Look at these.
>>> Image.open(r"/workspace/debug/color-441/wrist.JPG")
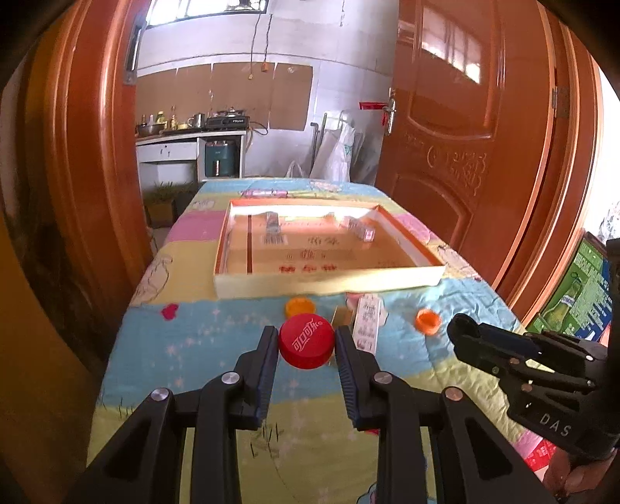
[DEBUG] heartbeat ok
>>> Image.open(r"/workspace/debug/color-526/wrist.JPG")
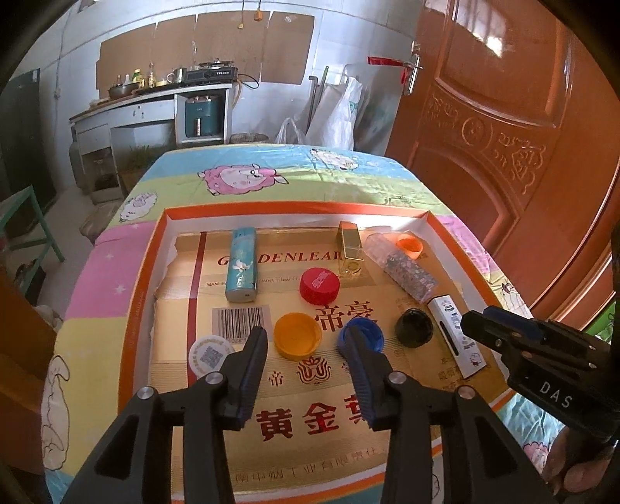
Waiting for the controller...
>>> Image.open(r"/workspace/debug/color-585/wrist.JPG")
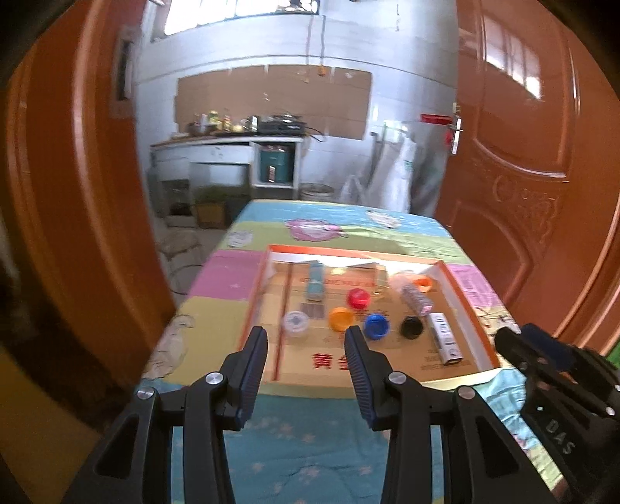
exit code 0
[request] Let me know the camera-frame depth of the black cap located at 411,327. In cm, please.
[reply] Approximately 26.8 centimetres.
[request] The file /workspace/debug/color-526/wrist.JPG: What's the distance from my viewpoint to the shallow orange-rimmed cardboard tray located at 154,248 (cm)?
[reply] Approximately 16.4 centimetres.
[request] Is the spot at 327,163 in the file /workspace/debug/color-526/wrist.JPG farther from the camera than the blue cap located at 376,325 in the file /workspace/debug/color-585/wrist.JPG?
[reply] Yes.
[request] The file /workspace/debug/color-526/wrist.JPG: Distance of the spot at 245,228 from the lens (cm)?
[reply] Approximately 21.5 centimetres.
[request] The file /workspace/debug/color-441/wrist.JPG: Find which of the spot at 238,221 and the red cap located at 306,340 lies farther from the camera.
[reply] The spot at 238,221.
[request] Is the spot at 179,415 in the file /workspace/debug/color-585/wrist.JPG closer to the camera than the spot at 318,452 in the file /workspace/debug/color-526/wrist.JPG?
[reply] Yes.
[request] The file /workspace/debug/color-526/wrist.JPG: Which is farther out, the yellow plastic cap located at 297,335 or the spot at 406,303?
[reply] The spot at 406,303.
